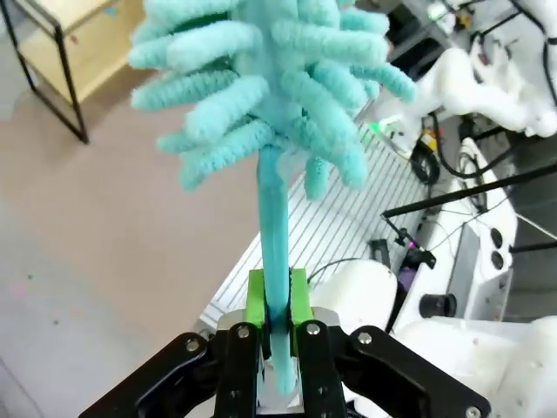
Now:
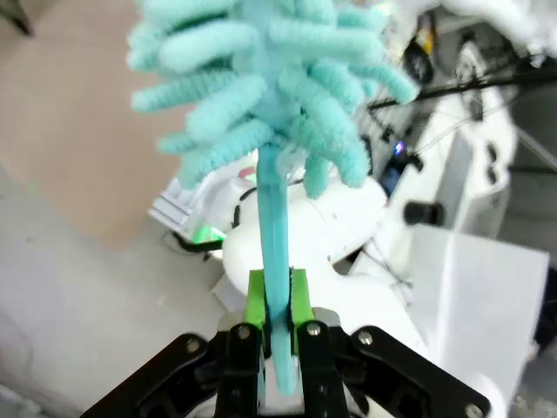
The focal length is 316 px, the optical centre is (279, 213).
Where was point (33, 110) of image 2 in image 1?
[95, 211]
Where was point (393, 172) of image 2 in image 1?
[408, 269]
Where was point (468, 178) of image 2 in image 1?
[477, 267]
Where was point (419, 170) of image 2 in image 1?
[431, 266]
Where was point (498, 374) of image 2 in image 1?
out of view
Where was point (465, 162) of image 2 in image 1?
[472, 252]
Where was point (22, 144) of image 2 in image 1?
[83, 241]
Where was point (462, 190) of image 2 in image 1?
[472, 279]
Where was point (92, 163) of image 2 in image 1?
[150, 266]
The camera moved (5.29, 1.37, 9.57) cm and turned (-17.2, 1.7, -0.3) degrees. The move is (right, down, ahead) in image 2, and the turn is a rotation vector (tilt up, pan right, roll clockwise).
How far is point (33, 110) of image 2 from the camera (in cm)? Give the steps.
Match in image 1: (95, 211)
Lens distortion: too large to triangulate
Estimated depth ≈ 40.4 cm
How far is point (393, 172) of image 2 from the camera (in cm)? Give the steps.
Match in image 1: (408, 269)
Lens distortion: too large to triangulate
Estimated depth ≈ 89.2 cm
